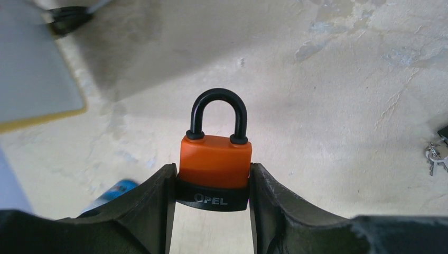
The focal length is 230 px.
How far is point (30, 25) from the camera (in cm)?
22.0
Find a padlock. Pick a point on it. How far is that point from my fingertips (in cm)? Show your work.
Where the fingertips would meet: at (215, 167), depth ≈ 14.8 cm
Padlock: at (212, 182), depth ≈ 13.1 cm
Forward = object depth − fingertip depth = 13.1 − 14.8 = -1.7 cm
Right of the fingertips ≈ -0.1 cm
Down from the fingertips ≈ 0.6 cm
Straight-line distance = √(forward² + right² + down²) = √((-1.7)² + (-0.1)² + 0.6²) = 1.8 cm
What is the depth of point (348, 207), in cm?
25.7
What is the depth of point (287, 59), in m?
0.221
